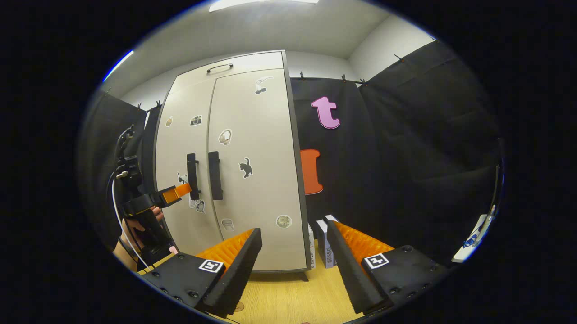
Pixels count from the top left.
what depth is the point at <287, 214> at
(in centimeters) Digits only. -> 37.5
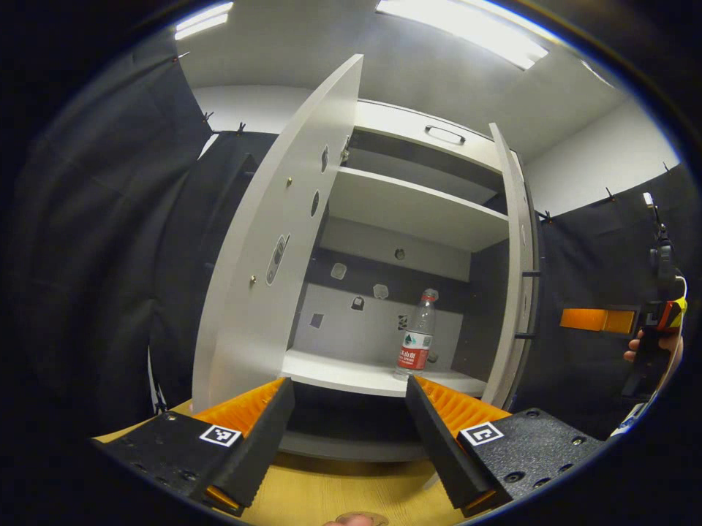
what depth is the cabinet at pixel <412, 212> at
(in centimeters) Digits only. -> 56.9
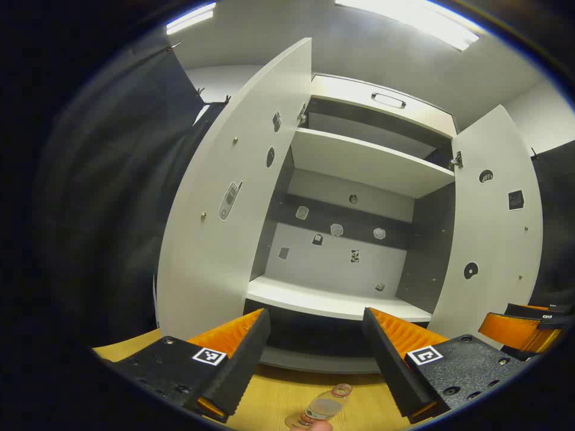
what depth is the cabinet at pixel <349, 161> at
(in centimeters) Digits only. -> 53.6
